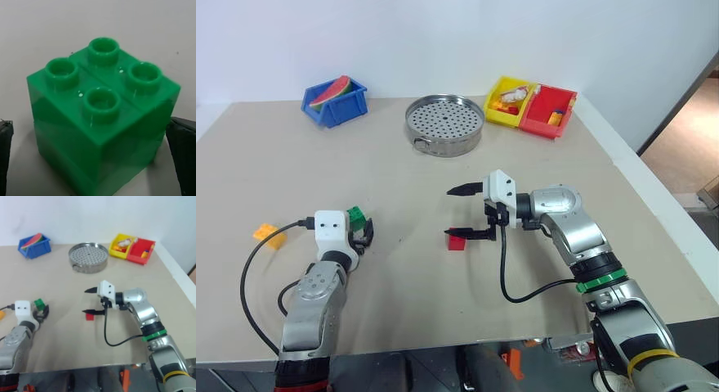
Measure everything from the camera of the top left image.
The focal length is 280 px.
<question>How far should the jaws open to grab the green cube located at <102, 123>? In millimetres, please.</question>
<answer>49 millimetres.</answer>
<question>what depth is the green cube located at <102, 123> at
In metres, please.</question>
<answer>0.072 metres.</answer>
